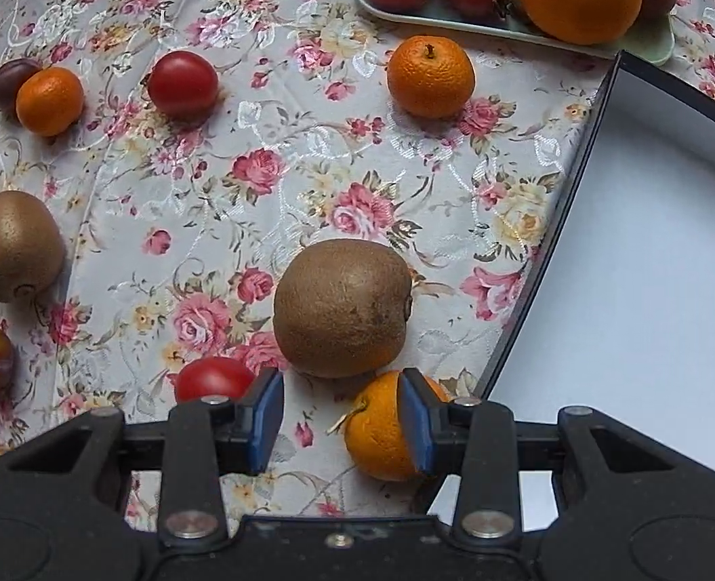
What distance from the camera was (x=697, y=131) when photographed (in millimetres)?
198

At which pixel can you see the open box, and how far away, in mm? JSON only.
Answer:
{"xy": [701, 285], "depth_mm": 204}

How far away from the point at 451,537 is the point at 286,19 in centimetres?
27.0

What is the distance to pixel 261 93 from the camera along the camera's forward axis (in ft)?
0.798

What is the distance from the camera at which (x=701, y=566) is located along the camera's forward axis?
0.043 metres

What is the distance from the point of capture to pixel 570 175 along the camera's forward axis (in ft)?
0.648

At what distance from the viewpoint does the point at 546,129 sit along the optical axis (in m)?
0.227

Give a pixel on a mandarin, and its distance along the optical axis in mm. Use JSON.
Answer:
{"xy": [383, 434], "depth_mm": 177}

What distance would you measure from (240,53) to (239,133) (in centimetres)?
5.2

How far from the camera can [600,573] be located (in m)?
0.047

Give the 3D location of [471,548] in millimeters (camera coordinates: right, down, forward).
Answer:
(14, 32, 55)

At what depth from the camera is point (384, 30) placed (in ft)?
0.809

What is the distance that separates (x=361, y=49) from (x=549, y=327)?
6.59 inches

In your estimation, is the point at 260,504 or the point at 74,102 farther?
the point at 74,102

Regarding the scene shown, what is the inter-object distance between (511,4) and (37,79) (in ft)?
0.889

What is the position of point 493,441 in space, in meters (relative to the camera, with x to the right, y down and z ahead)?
(0.023, 0.025, 0.080)

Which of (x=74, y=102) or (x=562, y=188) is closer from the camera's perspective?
(x=562, y=188)

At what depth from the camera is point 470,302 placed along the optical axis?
216 mm

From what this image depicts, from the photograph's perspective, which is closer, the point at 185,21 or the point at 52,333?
the point at 52,333
